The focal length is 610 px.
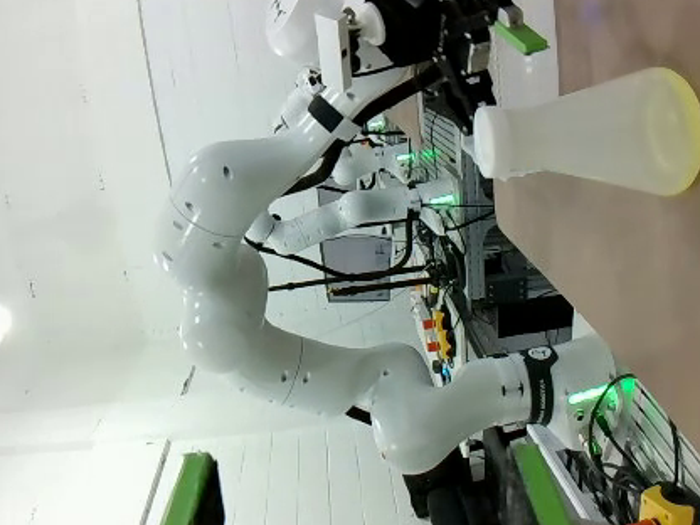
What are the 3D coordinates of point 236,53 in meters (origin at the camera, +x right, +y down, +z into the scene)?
(-0.763, -1.433, 3.935)

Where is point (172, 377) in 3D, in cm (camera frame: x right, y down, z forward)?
(-121.6, 78.0, 399.3)

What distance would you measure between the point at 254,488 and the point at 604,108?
9.461 ft

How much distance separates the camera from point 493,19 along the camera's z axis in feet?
1.39

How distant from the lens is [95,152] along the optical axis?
3952 mm

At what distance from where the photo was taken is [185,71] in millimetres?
3904

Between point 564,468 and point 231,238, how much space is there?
0.75 meters

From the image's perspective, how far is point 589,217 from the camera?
642mm

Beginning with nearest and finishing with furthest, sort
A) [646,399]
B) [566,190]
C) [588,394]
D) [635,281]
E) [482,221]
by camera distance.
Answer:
[635,281]
[566,190]
[646,399]
[588,394]
[482,221]

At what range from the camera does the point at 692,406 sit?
1.500 feet

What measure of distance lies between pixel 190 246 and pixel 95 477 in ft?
9.55

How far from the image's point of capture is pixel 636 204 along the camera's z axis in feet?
1.74

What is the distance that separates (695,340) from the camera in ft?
1.47

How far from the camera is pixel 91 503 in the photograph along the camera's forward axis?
2.81 m

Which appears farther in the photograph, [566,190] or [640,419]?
[640,419]

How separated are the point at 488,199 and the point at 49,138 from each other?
325.7 cm

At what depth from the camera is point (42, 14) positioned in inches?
139.83

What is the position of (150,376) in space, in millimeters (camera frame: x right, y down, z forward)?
(-1381, 774, 4006)

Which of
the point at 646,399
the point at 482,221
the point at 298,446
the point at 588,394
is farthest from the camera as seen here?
the point at 298,446

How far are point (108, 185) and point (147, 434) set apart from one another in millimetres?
1775

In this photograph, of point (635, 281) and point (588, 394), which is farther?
point (588, 394)

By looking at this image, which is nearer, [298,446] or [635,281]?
[635,281]

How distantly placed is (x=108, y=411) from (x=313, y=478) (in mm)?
1500
